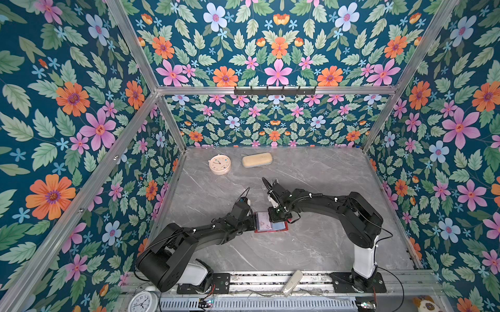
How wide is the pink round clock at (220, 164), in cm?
12.8
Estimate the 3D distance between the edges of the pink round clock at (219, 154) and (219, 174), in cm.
13.3
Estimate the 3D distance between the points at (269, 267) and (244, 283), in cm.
11.6
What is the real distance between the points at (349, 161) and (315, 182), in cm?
29.3
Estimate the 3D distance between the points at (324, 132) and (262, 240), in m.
0.74
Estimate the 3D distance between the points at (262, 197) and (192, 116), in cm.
60.9
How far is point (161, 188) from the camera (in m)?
1.05
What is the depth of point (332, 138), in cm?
122.0
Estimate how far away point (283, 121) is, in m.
1.12
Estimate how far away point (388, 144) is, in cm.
104.0
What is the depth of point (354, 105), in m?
1.03
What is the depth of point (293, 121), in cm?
111.3
